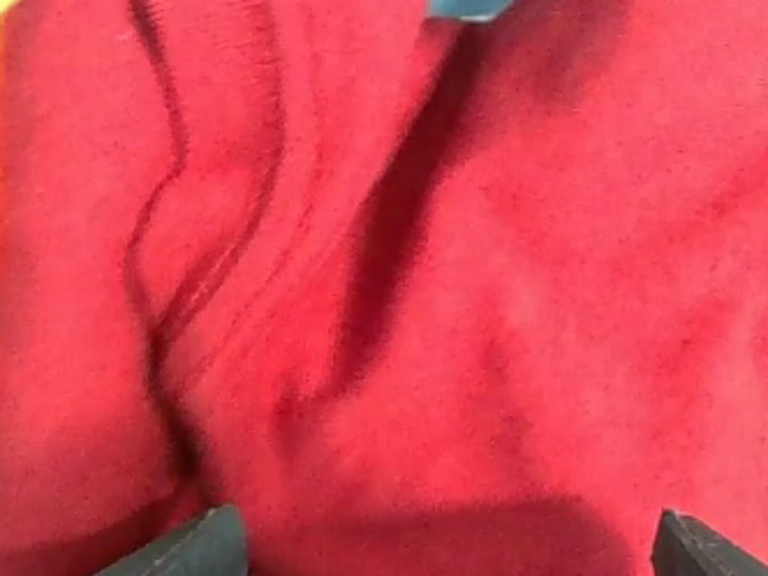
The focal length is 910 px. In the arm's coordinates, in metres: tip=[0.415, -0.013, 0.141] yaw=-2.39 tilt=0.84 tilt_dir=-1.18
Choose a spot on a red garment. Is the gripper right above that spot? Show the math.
Red garment: pixel (549, 327)
Going straight down, the gripper lands at: (446, 532)
Error right in the image ≈ 0.019 m
Error up in the image ≈ 0.033 m
Image right, in the arm's axes = (cos(yaw), sin(yaw)) = (cos(-2.39), sin(-2.39)) = (-0.731, -0.683)
Image up, in the arm's axes = (-sin(yaw), cos(yaw)) = (0.683, -0.731)
Move = error right × image right + error up × image up = 0.019 × (-0.731, -0.683) + 0.033 × (0.683, -0.731) = (0.009, -0.037) m
New position = tip + move = (0.415, -0.013) + (0.009, -0.037) = (0.424, -0.050) m
Length of the move = √(0.009² + (-0.037)²) = 0.038 m
Lined up (within 0.02 m)? 0.038 ≥ 0.02, so no
